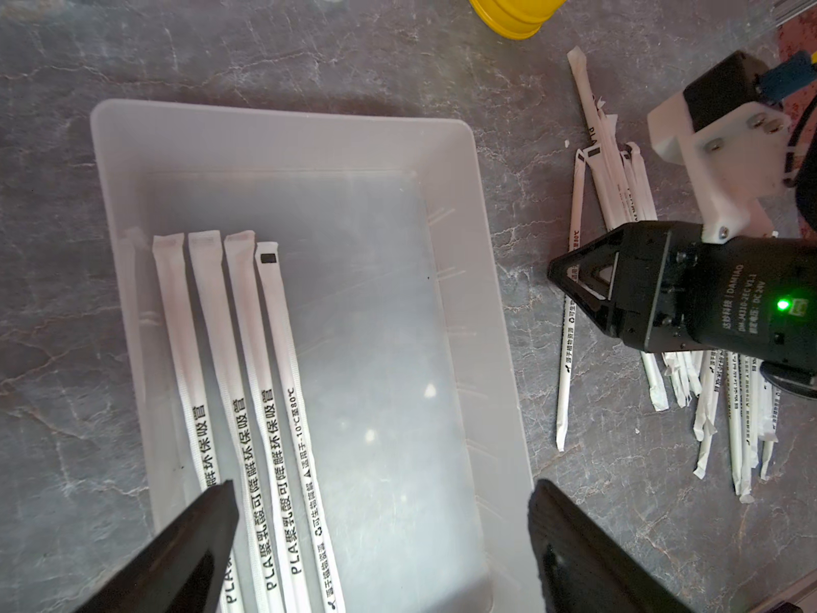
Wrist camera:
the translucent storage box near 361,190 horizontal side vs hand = left
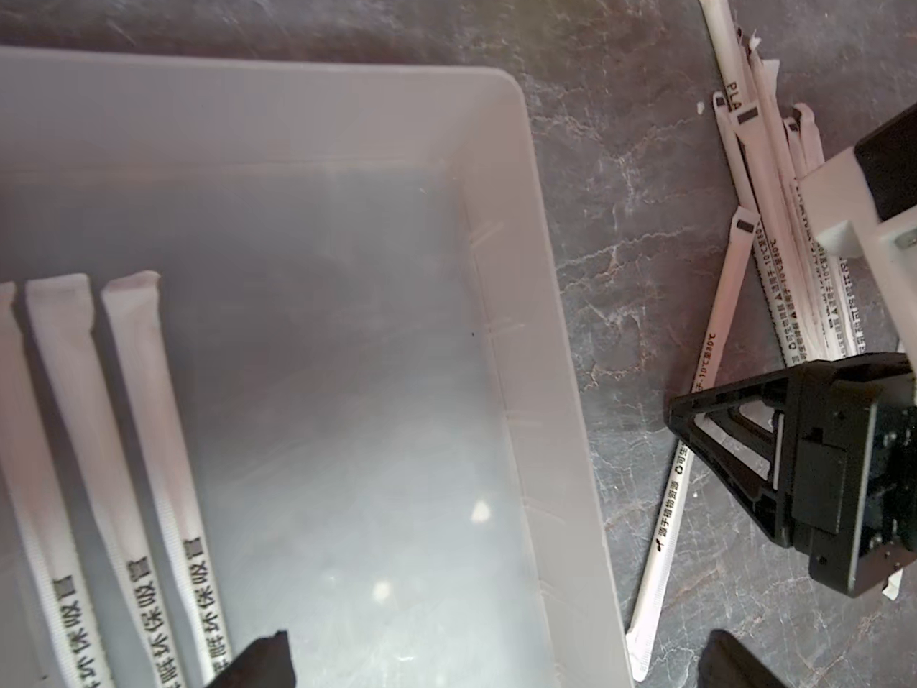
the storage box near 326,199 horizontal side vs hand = left
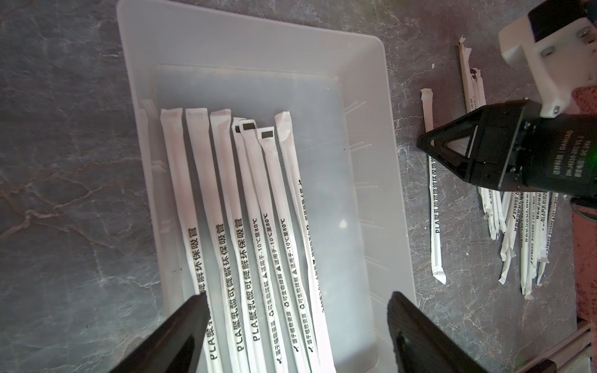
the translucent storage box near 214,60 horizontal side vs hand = left
